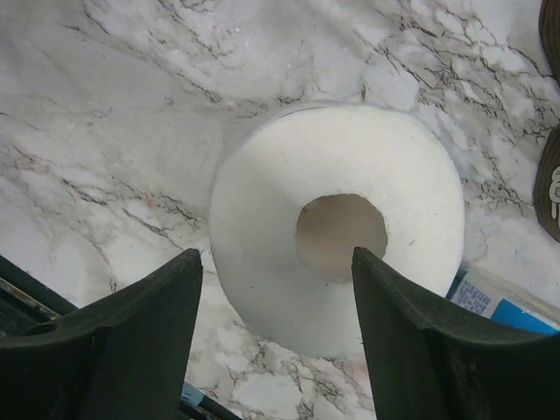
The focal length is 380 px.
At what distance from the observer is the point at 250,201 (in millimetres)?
145

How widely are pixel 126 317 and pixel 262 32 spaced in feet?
0.680

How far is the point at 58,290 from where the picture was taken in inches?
10.39

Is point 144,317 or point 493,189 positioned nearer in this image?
point 144,317

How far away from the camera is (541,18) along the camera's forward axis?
0.255 metres

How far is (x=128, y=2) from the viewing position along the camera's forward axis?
22.7 centimetres

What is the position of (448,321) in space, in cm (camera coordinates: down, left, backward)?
(2.2, -3.4, -7.5)

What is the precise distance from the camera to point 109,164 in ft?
0.814

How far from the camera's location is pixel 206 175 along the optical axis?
10.10 inches

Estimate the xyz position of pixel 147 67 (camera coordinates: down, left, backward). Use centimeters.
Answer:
(-8.8, 8.2, -23.7)

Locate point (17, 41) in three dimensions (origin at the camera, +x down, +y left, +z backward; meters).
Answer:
(-0.099, 0.155, -0.226)

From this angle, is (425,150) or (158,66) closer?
(425,150)

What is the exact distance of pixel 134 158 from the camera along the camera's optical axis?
24.9 cm

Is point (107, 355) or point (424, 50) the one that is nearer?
point (107, 355)

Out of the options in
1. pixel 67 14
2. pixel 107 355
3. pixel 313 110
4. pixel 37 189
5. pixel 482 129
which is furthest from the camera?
pixel 482 129

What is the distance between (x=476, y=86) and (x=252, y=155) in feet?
0.669

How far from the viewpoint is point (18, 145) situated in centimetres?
23.9

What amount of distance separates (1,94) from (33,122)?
0.022 metres

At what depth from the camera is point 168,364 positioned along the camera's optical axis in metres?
0.110

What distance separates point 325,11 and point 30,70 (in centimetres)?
18.4

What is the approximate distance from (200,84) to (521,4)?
22.5 cm

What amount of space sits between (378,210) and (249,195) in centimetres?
5.2

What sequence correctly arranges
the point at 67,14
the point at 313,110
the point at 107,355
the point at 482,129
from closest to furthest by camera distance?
the point at 107,355 < the point at 313,110 < the point at 67,14 < the point at 482,129
